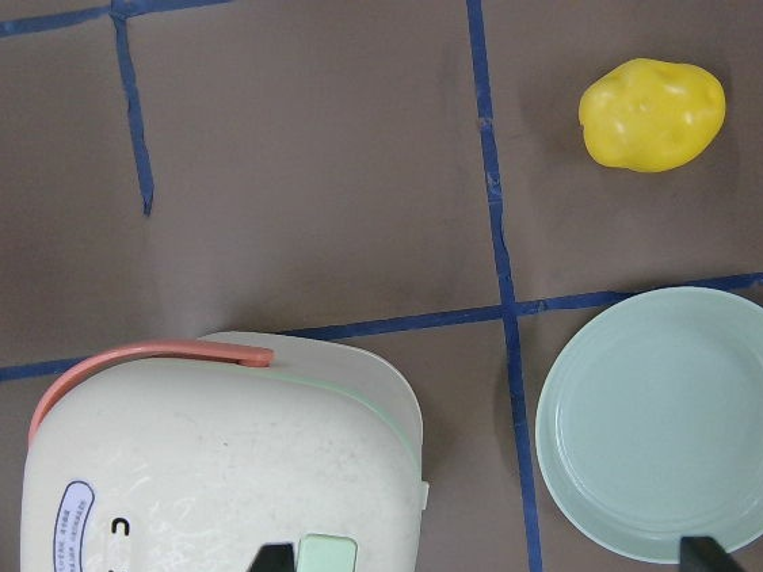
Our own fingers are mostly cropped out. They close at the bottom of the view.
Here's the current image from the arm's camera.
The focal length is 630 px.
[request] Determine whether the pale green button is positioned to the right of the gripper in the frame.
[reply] No
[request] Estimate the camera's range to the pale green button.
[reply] Approximately 285 mm
